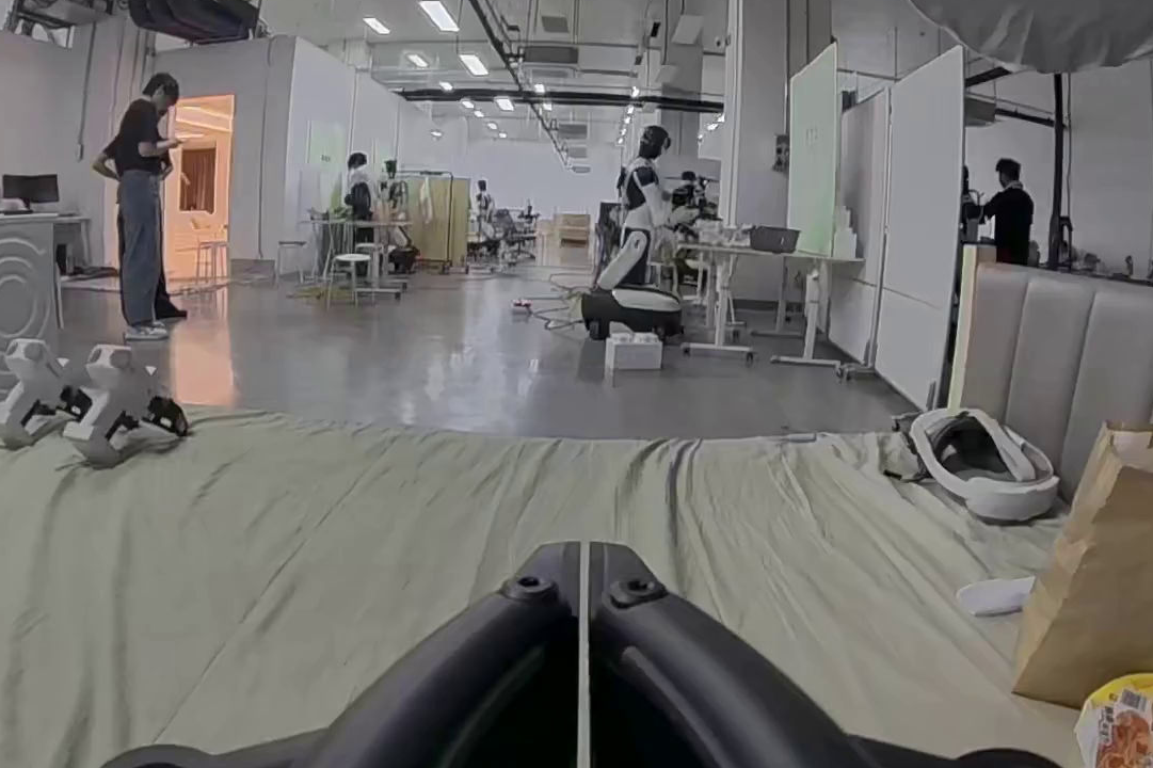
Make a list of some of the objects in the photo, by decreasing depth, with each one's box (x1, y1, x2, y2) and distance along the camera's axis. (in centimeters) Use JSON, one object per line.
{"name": "white humanoid robot", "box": [467, 179, 499, 259], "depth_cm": 706.4}
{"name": "white humanoid robot", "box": [580, 125, 695, 340], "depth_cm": 423.7}
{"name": "white VR headset", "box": [910, 409, 1058, 524], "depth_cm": 74.4}

